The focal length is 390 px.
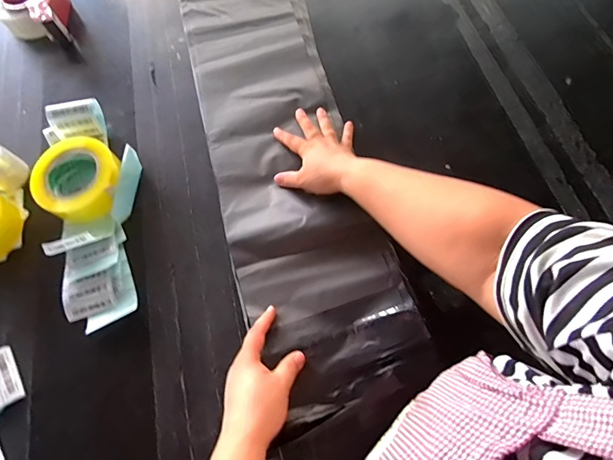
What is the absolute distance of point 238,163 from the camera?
0.591m

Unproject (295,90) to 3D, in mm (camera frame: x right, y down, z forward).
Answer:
(-21, -239, 643)

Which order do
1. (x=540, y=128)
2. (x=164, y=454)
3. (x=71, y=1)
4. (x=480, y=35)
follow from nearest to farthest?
(x=164, y=454)
(x=540, y=128)
(x=480, y=35)
(x=71, y=1)

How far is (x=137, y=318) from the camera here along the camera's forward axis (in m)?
0.530

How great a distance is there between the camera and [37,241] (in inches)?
22.90

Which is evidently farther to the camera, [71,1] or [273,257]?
[71,1]

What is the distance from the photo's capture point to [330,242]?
540mm

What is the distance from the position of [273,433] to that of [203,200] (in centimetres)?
33.3

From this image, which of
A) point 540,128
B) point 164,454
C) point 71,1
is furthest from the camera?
point 71,1

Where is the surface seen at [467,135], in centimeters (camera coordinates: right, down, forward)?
(25.1, -15.0, 60.9)

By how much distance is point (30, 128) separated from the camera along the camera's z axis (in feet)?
2.175

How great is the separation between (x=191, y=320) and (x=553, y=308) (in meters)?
0.418

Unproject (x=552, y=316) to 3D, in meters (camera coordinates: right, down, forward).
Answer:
(0.175, 0.060, 0.291)

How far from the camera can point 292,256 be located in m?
0.539

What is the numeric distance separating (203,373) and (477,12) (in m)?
0.781

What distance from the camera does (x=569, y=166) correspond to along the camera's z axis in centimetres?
59.2

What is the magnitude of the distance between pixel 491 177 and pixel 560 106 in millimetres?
190

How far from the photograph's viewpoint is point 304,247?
21.28 inches

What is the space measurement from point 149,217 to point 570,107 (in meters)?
0.699

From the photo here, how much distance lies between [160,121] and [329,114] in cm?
29.1

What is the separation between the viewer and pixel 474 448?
0.259m

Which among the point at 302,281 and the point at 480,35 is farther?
the point at 480,35

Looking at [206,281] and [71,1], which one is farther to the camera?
[71,1]
